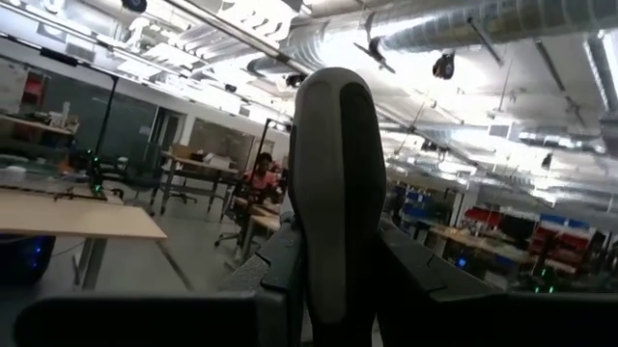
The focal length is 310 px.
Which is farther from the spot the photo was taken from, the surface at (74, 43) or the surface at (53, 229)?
surface at (74, 43)
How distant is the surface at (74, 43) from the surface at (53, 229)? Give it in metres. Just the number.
3.96
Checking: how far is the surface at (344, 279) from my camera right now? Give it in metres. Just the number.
0.08
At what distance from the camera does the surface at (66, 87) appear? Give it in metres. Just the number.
3.91
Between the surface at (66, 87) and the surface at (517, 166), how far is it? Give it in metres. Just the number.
6.49
